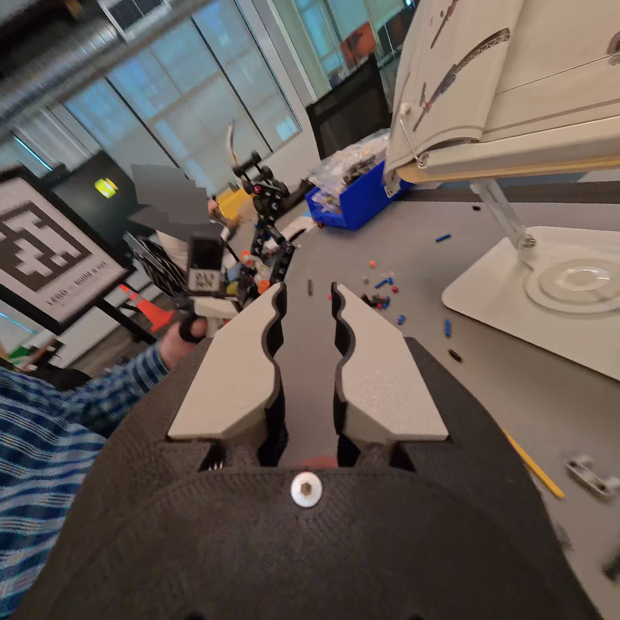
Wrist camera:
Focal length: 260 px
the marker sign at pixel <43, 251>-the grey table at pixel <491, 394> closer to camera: The grey table
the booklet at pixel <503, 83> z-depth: 19.2 centimeters
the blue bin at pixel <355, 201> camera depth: 61.4 centimeters
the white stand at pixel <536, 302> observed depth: 27.5 centimeters
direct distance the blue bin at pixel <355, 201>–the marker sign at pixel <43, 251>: 71.7 centimeters
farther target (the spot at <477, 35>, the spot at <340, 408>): The spot at <477, 35>
